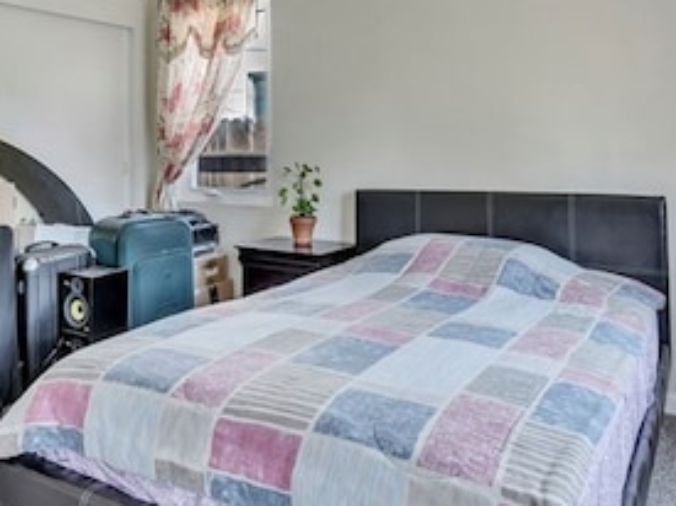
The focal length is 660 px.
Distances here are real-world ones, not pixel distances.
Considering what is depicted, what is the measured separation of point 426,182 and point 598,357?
1.76m

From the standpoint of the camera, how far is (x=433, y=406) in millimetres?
1550

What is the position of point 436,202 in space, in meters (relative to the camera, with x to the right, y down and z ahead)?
(0.51, -0.28, 3.47)

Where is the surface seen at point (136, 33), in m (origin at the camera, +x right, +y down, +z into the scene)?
(-1.40, -1.53, 4.35)

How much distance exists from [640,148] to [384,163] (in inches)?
51.3

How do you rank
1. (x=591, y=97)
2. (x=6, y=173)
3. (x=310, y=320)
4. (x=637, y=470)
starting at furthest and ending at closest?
(x=6, y=173), (x=591, y=97), (x=310, y=320), (x=637, y=470)

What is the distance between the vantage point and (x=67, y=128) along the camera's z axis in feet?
13.3

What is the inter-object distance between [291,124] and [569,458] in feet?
9.73

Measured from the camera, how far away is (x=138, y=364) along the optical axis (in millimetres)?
1798

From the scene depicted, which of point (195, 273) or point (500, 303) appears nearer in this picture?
point (500, 303)

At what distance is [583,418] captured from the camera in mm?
1544

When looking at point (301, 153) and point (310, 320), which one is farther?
point (301, 153)

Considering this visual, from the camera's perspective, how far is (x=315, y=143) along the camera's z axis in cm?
391

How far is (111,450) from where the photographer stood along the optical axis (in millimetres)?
1702

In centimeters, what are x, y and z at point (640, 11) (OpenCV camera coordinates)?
(138, -111, 294)

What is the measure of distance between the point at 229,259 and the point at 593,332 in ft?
8.66

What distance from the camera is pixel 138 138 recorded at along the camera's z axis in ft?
14.8

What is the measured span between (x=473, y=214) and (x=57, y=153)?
2552mm

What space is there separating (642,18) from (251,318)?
2220 millimetres

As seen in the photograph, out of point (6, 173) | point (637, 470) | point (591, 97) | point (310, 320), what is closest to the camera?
point (637, 470)

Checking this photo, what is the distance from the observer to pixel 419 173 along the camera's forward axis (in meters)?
3.60

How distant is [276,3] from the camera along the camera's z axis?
3.90m

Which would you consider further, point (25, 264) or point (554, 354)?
point (25, 264)
